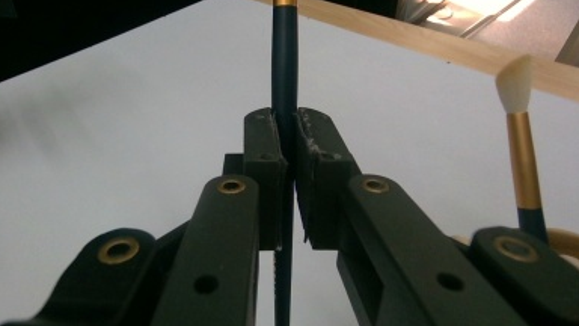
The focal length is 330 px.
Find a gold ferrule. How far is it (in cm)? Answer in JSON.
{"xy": [520, 139], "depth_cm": 11.8}
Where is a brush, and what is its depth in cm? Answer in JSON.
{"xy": [514, 76], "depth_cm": 11.6}
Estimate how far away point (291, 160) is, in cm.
9.3
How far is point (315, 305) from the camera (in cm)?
18.9
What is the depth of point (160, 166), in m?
0.284
